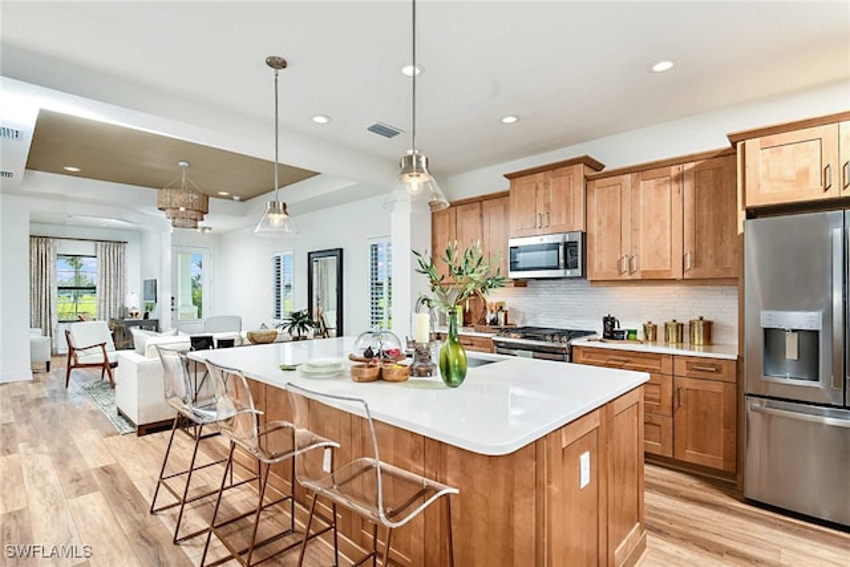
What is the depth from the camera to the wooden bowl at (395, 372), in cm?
216.8
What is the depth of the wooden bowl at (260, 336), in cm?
464.5
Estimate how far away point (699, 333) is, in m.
3.537
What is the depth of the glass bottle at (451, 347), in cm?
199.9
